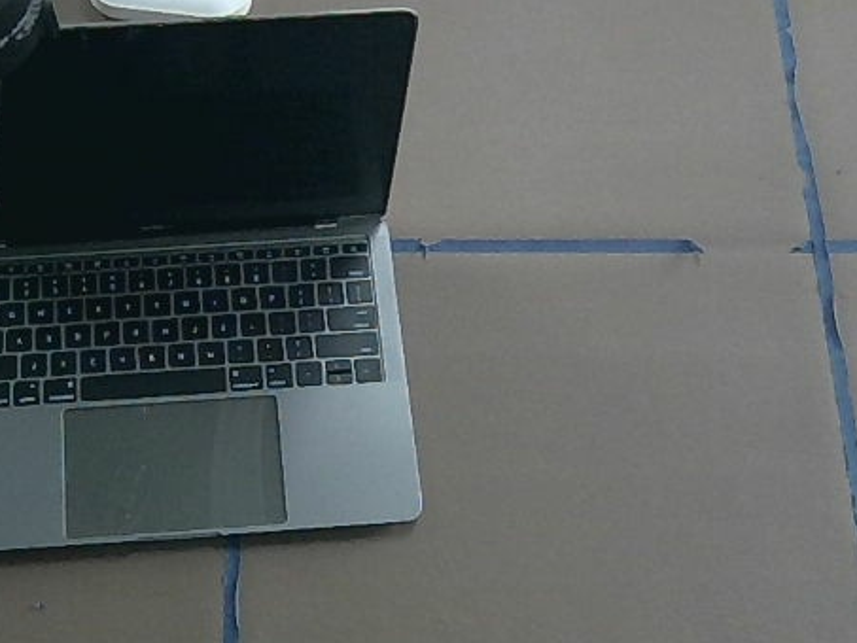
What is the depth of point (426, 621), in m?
0.809
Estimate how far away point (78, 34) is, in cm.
99.1
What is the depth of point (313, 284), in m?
0.881
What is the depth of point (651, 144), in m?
0.930
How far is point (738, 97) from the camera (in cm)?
94.1
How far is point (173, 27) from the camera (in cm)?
98.6
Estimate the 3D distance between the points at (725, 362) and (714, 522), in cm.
11.1
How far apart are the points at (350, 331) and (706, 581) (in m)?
0.272
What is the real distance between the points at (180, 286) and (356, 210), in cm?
13.2
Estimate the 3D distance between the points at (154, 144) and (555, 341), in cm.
30.9
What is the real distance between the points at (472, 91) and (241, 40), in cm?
17.6
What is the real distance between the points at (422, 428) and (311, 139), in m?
0.228
